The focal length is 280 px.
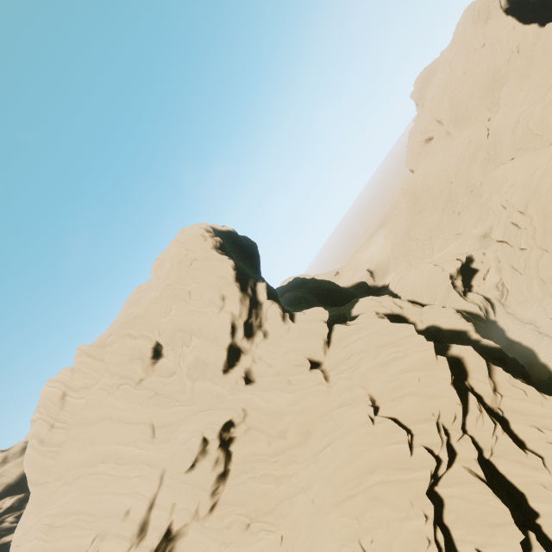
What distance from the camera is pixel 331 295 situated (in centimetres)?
5788

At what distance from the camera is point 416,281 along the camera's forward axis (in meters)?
43.7

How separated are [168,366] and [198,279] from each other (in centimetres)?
1045

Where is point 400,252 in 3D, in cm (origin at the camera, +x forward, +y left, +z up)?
(7331, -3311, 630)

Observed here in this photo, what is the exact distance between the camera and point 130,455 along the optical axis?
2541cm

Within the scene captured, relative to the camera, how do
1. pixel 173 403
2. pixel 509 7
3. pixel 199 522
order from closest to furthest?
1. pixel 199 522
2. pixel 173 403
3. pixel 509 7

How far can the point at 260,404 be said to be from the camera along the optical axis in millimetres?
24344

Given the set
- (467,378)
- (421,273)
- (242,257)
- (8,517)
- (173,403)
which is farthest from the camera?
(8,517)

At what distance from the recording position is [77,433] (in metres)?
28.8

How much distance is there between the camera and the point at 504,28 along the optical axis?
57.6 metres

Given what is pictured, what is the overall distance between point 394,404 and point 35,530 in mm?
30815

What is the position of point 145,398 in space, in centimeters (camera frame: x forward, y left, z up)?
(2873, 1360, -1271)

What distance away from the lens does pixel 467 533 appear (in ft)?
49.3

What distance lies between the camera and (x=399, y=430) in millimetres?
18078

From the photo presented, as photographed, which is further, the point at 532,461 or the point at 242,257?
the point at 242,257

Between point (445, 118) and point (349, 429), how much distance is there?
7754 centimetres

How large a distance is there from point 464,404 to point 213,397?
1974 cm

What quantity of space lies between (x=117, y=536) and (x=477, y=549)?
24293 millimetres

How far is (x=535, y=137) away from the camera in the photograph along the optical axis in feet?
161

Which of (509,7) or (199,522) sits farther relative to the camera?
(509,7)

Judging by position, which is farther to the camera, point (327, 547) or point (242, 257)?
point (242, 257)

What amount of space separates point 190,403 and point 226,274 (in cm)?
1305

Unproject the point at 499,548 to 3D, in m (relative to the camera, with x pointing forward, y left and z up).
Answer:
(14.41, -11.68, -14.20)
